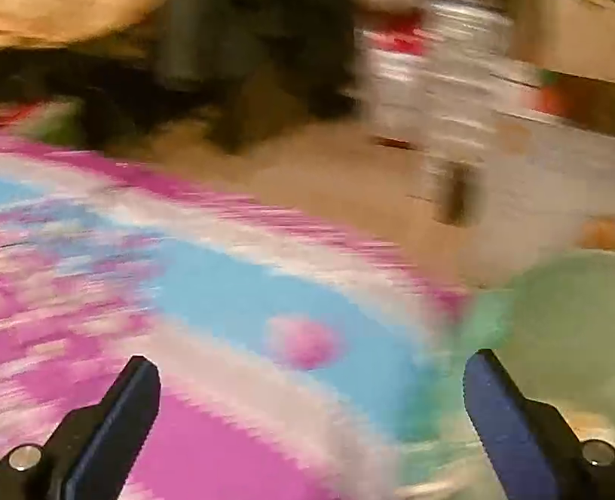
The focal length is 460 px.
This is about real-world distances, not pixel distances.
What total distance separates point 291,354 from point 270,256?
0.305 ft

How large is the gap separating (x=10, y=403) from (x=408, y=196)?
1.16 meters

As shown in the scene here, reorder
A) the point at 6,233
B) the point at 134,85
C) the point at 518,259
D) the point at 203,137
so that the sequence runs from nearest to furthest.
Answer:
the point at 6,233 < the point at 518,259 < the point at 134,85 < the point at 203,137

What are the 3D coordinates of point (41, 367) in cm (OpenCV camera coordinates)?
(-19.8, 8.8, 29.6)

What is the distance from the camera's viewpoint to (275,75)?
1.45 meters

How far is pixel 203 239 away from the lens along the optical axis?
15.15 inches

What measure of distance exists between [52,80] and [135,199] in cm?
108.0

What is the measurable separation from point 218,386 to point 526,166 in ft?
2.35

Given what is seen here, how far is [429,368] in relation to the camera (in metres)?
0.30

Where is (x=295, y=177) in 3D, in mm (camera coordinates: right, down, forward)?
(-35, -217, 1381)

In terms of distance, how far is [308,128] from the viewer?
1595 millimetres

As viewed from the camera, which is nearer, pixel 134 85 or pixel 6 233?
pixel 6 233

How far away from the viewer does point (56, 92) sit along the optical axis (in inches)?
47.39

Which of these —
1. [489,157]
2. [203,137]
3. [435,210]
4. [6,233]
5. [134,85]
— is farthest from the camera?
[203,137]

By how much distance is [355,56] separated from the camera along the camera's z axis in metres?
1.36

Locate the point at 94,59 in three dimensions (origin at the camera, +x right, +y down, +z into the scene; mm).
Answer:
(-692, -612, 1296)

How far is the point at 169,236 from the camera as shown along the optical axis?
0.39m

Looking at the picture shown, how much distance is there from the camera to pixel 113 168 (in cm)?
50.0

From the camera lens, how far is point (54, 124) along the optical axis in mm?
1136

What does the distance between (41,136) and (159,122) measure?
56.7cm

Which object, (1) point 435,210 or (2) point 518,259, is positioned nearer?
(2) point 518,259

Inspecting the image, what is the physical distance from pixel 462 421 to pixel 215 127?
1.58 m

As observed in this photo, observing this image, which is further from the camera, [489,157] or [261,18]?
[261,18]
